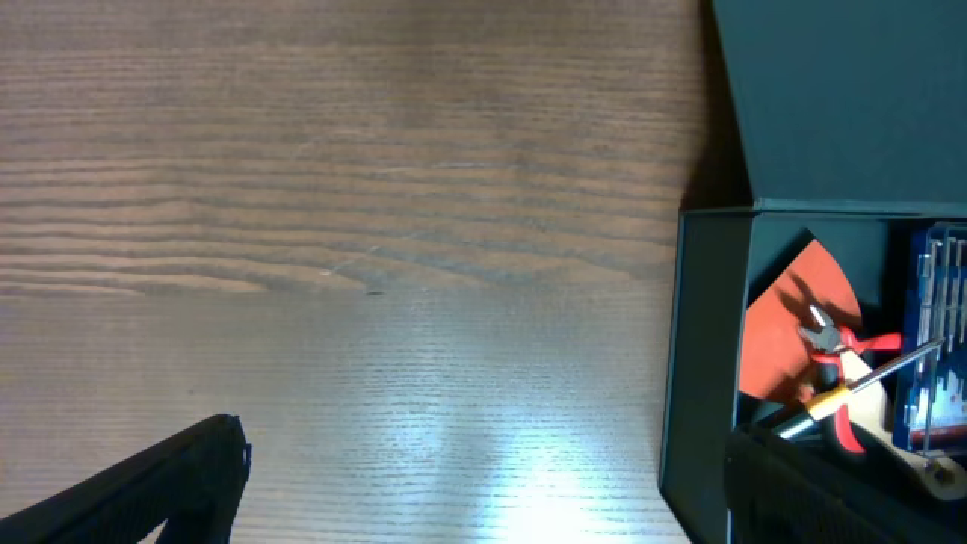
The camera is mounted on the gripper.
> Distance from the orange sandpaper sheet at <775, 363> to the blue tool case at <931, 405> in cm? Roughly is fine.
8
